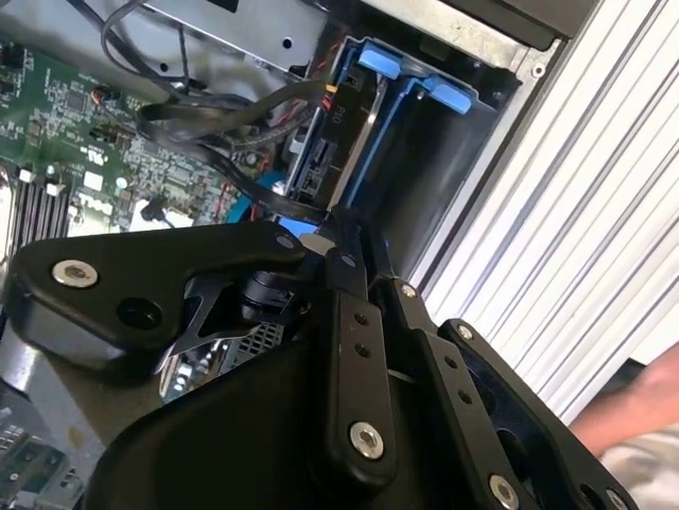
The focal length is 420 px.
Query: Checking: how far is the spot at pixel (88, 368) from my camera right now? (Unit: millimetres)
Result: 68
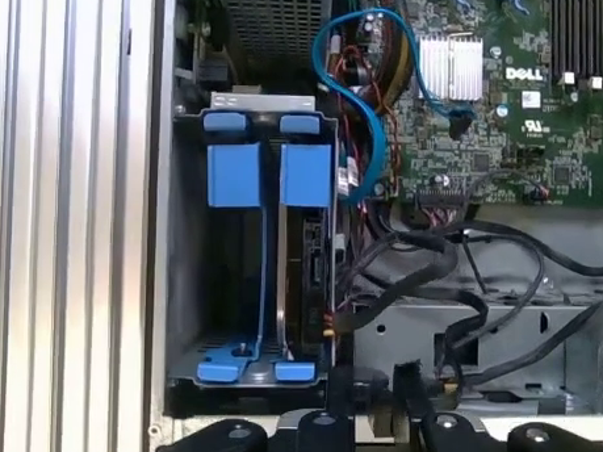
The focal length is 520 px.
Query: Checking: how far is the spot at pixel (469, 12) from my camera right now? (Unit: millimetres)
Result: 361
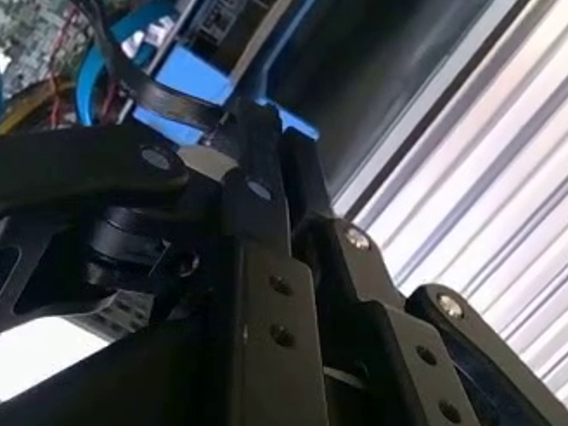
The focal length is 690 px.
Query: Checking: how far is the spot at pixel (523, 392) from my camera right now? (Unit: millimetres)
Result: 106
